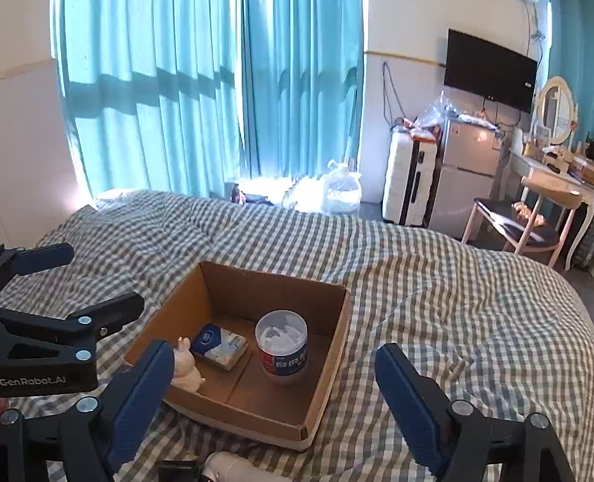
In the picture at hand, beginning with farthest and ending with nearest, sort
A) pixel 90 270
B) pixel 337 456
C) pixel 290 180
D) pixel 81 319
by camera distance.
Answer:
pixel 290 180, pixel 90 270, pixel 337 456, pixel 81 319

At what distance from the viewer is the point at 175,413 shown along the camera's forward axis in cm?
33.3

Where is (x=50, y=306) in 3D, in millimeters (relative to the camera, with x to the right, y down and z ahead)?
(-483, 120, 437)

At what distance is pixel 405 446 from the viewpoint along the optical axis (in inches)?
10.13

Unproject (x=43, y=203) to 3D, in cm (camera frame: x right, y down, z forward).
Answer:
(-78.2, -13.6, 69.4)

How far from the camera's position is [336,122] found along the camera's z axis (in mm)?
2210

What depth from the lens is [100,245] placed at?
1.729 feet

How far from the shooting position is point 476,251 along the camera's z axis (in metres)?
0.622

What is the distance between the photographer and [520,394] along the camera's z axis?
28.2 centimetres

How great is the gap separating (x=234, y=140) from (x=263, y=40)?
833 millimetres

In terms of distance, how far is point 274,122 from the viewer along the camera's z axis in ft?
7.464

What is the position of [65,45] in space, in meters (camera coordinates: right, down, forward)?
(-0.756, -0.692, 0.629)

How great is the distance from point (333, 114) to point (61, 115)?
189.1 cm

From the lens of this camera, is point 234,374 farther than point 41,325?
Yes

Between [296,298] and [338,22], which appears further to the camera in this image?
[338,22]

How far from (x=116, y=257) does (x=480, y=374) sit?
2.154 feet

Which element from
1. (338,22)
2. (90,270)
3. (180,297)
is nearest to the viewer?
(180,297)

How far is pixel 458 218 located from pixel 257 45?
6.292ft

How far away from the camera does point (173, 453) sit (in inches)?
10.68

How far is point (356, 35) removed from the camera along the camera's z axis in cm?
180.7

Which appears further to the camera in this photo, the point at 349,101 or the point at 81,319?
the point at 349,101

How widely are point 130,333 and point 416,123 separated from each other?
199.2cm

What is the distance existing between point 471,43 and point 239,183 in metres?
2.096
